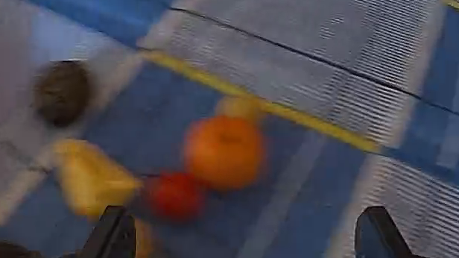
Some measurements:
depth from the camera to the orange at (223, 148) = 9 in
